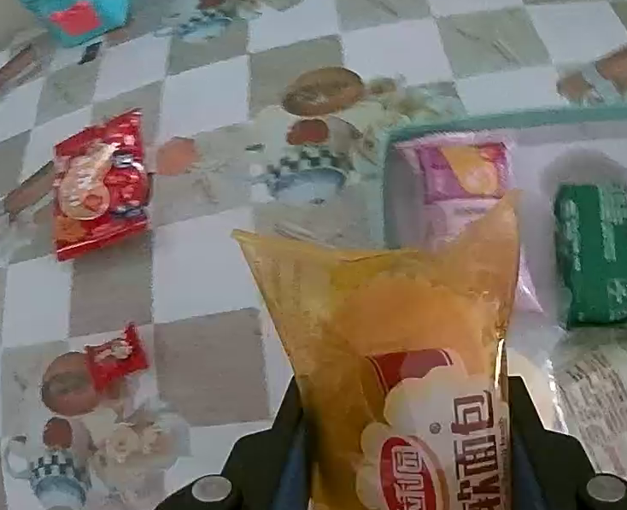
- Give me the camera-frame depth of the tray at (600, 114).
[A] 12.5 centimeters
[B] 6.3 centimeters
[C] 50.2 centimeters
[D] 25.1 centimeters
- D
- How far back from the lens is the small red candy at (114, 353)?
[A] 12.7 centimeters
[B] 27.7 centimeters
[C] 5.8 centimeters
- B
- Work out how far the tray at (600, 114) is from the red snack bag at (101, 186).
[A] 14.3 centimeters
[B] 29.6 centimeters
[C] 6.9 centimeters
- B
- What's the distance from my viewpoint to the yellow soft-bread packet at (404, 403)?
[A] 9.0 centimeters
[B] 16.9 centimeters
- A
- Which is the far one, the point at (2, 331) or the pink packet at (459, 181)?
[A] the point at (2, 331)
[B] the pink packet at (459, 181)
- A
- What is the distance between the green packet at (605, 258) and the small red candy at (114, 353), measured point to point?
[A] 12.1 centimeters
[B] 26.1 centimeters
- B
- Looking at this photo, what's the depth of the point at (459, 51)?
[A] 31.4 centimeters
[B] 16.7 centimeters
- A
